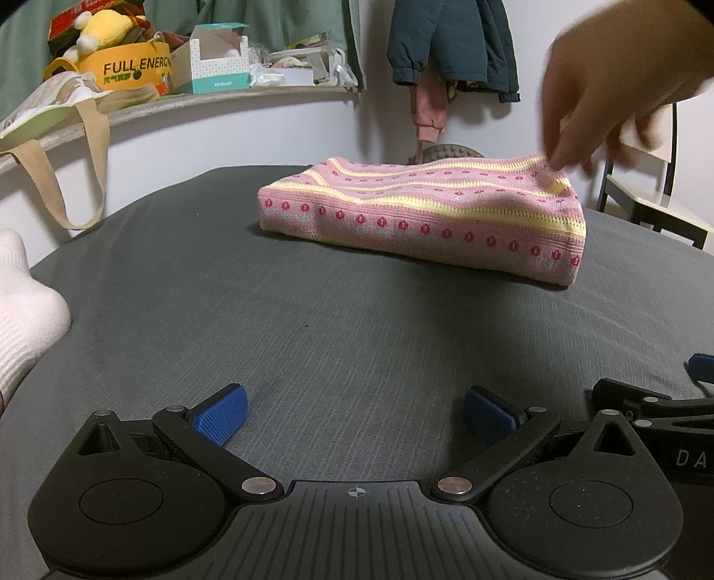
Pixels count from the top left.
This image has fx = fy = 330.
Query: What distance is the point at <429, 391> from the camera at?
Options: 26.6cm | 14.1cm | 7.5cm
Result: 14.1cm
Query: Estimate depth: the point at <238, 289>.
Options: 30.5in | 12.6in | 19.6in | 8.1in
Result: 8.1in
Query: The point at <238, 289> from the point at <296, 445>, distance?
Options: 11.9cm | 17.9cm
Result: 11.9cm
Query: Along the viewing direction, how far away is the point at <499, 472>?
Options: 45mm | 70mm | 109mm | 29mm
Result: 70mm
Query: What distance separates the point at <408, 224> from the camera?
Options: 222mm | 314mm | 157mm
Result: 222mm
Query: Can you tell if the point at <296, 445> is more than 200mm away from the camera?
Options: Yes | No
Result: No
